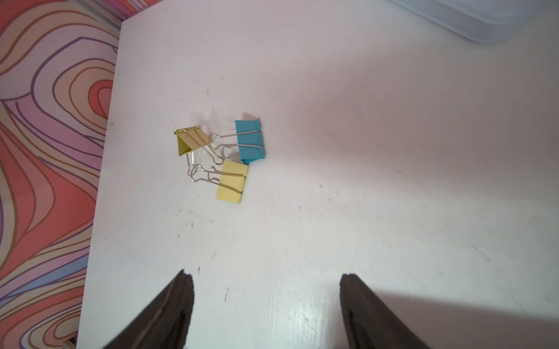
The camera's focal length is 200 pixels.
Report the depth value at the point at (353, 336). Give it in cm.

8.3

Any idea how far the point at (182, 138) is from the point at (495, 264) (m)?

0.336

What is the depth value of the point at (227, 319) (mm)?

258

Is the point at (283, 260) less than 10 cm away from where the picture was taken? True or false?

False.

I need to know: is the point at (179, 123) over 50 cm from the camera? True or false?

False.

